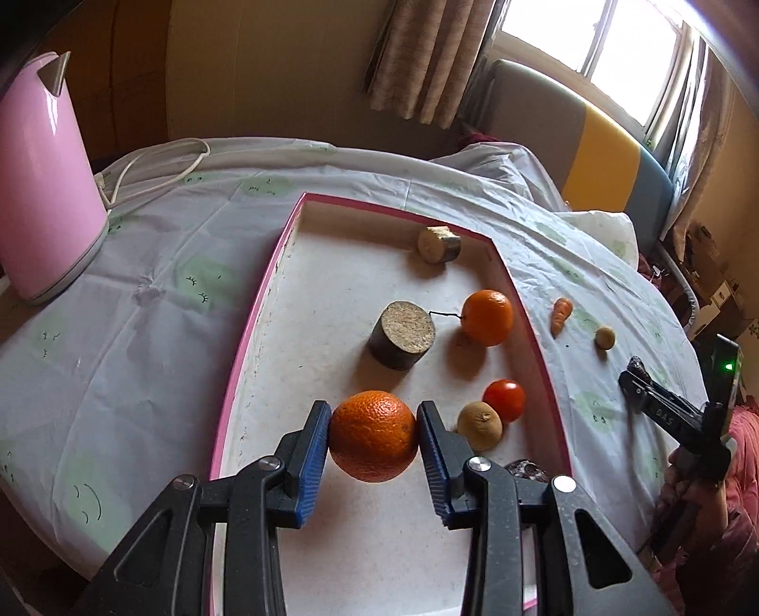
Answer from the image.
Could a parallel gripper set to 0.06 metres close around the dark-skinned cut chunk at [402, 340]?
Yes.

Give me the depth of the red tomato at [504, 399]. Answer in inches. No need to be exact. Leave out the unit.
6

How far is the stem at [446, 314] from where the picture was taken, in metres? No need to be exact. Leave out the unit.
0.22

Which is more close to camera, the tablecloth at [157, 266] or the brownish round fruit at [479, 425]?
brownish round fruit

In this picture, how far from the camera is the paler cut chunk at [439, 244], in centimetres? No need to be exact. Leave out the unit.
23

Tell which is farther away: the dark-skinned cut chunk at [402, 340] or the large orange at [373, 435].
dark-skinned cut chunk

